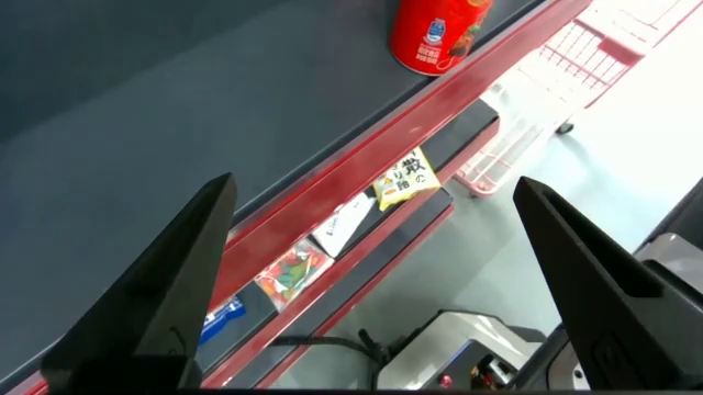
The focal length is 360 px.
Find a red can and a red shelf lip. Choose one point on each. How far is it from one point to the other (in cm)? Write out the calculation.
Red can: at (437, 23), depth ≈ 24.8 cm
Red shelf lip: at (287, 218), depth ≈ 24.3 cm
Difference in the image plane ≈ 17.0 cm
Depth difference = 24.8 - 24.3 = 0.5 cm
Straight-line distance = √(difference in the image plane² + depth difference²) = √(17.0² + 0.5²) = 17.0 cm
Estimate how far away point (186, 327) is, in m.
0.088
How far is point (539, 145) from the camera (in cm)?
142.4
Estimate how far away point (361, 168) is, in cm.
26.9
